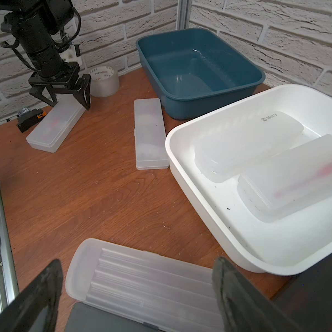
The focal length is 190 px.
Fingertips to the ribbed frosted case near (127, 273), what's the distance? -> The ribbed frosted case near (127, 273) sits 18.5 cm from the gripper's fingertips.
